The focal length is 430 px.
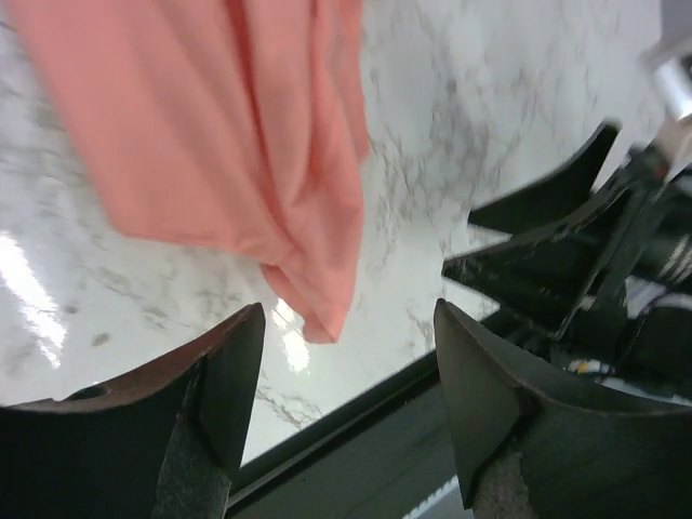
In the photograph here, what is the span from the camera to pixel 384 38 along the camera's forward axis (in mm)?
334

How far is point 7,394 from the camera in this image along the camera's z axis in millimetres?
247

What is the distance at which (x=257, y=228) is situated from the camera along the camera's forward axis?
29.0cm

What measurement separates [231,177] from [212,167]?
0.014 metres

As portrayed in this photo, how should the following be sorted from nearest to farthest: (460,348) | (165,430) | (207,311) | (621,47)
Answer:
(165,430) < (460,348) < (207,311) < (621,47)

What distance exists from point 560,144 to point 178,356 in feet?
1.545

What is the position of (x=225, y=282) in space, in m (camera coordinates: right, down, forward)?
(-0.090, 0.015, 0.301)

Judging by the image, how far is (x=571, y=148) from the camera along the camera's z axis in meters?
0.467

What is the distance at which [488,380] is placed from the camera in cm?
9.1

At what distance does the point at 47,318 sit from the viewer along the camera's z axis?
251 mm

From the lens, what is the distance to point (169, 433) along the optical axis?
74 millimetres

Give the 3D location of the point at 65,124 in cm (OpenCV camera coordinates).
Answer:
(-16.6, -7.9, 24.2)

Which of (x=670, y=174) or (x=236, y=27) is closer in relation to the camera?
(x=670, y=174)

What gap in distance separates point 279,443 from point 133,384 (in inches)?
11.38

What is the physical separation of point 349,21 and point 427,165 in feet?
0.433

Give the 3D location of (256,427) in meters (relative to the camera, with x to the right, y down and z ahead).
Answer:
(-0.074, 0.130, 0.329)

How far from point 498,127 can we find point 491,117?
0.044ft

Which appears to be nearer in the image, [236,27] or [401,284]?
[236,27]

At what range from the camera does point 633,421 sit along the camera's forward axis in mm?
44

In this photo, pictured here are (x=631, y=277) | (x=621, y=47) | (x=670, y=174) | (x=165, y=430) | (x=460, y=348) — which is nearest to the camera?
(x=165, y=430)

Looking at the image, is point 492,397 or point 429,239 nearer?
point 492,397

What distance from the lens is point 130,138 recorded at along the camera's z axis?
0.849ft

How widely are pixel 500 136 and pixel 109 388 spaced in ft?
1.340
